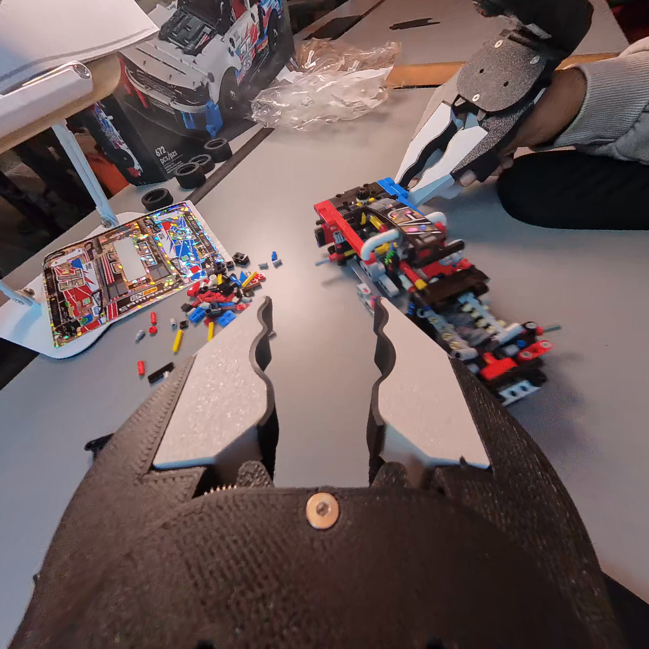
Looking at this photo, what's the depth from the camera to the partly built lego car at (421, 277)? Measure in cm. 20.8 cm
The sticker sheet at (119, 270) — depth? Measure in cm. 32.4 cm
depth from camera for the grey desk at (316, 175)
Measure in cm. 40.8 cm
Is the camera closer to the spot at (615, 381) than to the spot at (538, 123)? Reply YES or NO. YES
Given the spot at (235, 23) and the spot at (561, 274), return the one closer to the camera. the spot at (561, 274)
